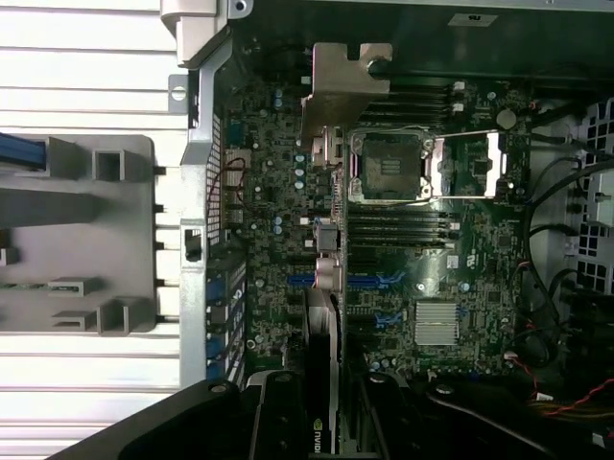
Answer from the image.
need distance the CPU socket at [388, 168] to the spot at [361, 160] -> approx. 2.8 centimeters
